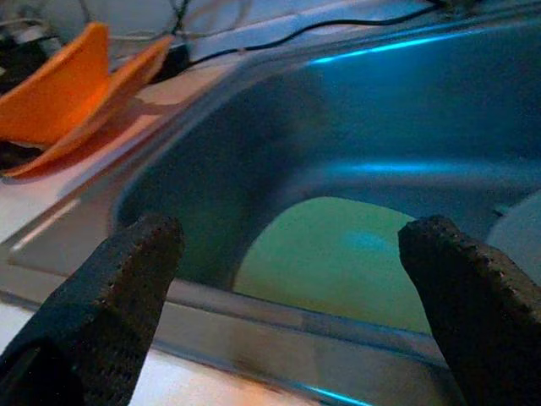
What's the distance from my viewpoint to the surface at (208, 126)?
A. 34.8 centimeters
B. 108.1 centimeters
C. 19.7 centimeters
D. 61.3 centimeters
A
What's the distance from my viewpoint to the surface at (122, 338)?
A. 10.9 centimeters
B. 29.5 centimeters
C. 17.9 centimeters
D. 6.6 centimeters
D
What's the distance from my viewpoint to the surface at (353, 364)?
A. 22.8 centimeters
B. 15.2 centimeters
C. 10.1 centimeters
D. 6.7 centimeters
C
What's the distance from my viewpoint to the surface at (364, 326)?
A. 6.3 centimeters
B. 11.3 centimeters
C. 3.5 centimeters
B
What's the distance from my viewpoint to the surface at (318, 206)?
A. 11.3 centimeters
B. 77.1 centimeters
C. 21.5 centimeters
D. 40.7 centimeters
D
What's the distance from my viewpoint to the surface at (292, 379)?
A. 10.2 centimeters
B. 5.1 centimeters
A
